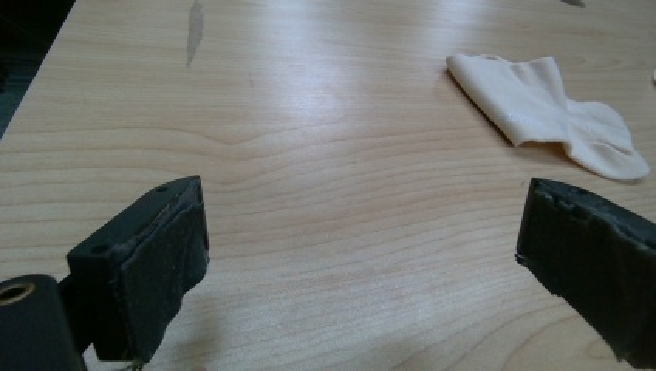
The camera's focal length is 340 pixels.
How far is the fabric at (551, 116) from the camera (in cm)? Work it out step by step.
True size: about 12.0 cm
Edges: (479, 56), (627, 180)
Apparent size = sqrt((627 - 479)^2 + (180 - 56)^2) = 193 px
Distance = focal length * true size / apparent size = 340 * 12.0 / 193 = 21.1 cm
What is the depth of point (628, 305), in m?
0.063
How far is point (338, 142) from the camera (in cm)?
17.3
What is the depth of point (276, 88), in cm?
19.4
